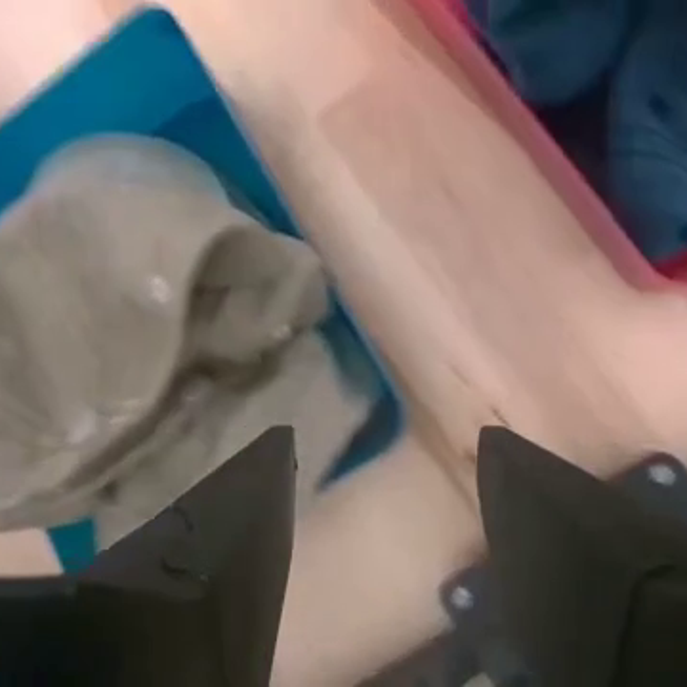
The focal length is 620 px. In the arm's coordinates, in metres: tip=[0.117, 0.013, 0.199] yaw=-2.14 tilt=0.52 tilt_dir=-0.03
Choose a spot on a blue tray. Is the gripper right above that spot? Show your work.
Blue tray: at (136, 88)
Spot straight below the gripper: (472, 417)
Gap right in the picture ≈ -0.172 m
Gap up in the picture ≈ 0.177 m
Picture right, in the arm's axes = (cos(yaw), sin(yaw)) = (cos(-2.14), sin(-2.14)) = (-0.539, -0.842)
Picture up, in the arm's axes = (-sin(yaw), cos(yaw)) = (0.842, -0.539)
Move = gap right × picture right + gap up × picture up = -0.172 × (-0.539, -0.842) + 0.177 × (0.842, -0.539) = (0.242, 0.049) m
Target = tip + move = (0.117, 0.013) + (0.242, 0.049) = (0.359, 0.062) m
Distance to move = √(0.242² + 0.049²) = 0.247 m
Lined up (within 0.02 m)? 0.247 ≥ 0.02, so no
